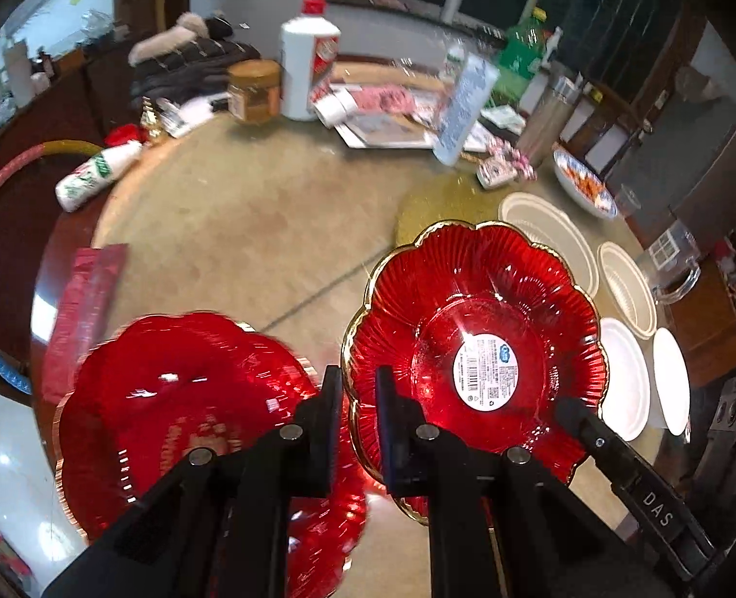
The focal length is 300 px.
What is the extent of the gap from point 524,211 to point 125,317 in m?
0.447

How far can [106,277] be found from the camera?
0.215 meters

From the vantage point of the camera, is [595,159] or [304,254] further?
[595,159]

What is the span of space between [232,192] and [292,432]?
0.315 meters

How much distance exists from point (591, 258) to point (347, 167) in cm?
33.1

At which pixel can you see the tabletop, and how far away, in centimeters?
(257,232), 29.2 centimeters

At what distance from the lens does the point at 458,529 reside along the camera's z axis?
45 mm

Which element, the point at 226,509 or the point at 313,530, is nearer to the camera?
the point at 226,509

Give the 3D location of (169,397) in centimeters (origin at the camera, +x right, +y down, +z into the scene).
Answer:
(-13.2, 6.7, 16.0)

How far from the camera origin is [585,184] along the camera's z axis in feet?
1.525

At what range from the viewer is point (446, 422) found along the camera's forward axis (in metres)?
0.144

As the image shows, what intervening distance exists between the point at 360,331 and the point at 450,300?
6.1 cm

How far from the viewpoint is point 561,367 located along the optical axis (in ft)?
0.506

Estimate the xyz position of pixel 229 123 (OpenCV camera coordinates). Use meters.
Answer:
(-0.214, -0.275, 0.372)

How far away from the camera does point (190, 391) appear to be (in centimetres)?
16.5

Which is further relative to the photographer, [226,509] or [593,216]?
[593,216]

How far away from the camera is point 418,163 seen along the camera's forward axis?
39.3cm

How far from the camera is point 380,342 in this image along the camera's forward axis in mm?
139
